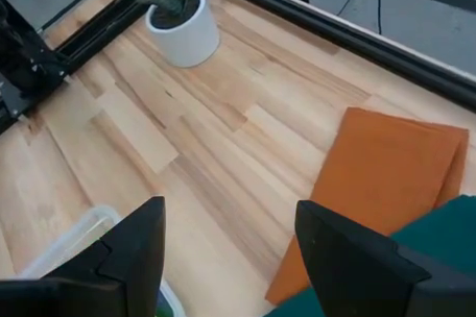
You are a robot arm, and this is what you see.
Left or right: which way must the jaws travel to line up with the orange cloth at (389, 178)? Right, I think.
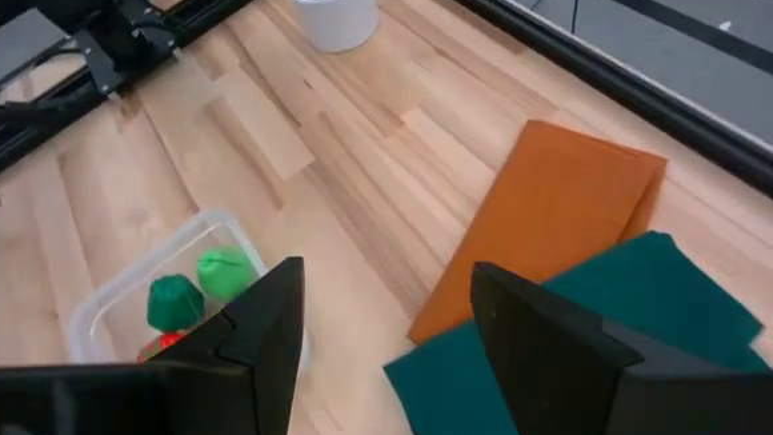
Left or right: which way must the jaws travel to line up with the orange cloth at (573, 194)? Right, I think.
